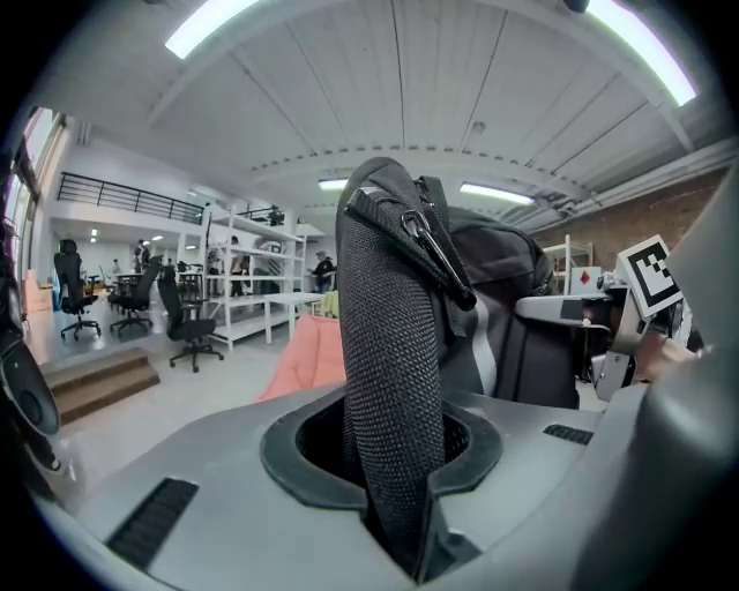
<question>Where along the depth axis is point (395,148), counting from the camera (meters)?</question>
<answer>About 1.926 m.</answer>
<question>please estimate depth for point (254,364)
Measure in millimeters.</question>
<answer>About 1804 mm.</answer>
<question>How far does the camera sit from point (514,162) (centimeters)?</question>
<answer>About 166.3 cm.</answer>
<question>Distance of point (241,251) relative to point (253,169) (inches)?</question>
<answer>About 61.3 in.</answer>
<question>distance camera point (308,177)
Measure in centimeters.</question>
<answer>About 270.1 cm.</answer>
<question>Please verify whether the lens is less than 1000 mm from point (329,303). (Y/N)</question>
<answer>N.</answer>
